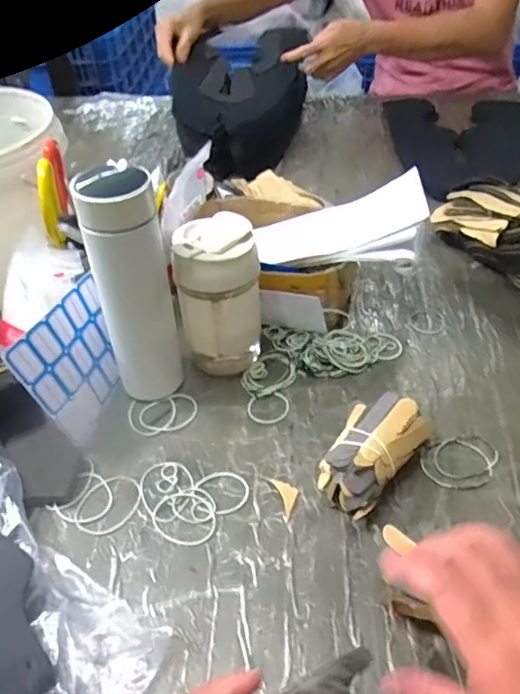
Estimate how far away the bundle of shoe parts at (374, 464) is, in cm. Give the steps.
Opposite edges: (412, 398), (330, 502)
Real span ≈ 11.6 cm
Span in pixels = √((412 − 330)² + (502 − 398)²) = 132 px
Focal length ≈ 550 px
Depth = focal length × real span ÷ span in pixels = 550 × 11.6 ÷ 132 = 48.3 cm
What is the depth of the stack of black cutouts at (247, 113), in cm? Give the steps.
Opposite edges: (260, 36), (260, 174)
Real span ≈ 23.5 cm
Span in pixels = 174 − 36 = 138 px
Depth = focal length × real span ÷ span in pixels = 550 × 23.5 ÷ 138 = 93.7 cm
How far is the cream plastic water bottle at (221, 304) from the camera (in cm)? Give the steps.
Opposite edges: (206, 217), (234, 375)
Real span ≈ 16.2 cm
Span in pixels = √((234 − 206)² + (375 − 217)²) = 160 px
Depth = focal length × real span ÷ span in pixels = 550 × 16.2 ÷ 160 = 55.7 cm
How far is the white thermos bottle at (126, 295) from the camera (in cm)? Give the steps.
Opposite edges: (105, 164), (164, 398)
Real span ≈ 22.1 cm
Span in pixels = √((164 − 105)² + (398 − 164)²) = 241 px
Depth = focal length × real span ÷ span in pixels = 550 × 22.1 ÷ 241 = 50.4 cm
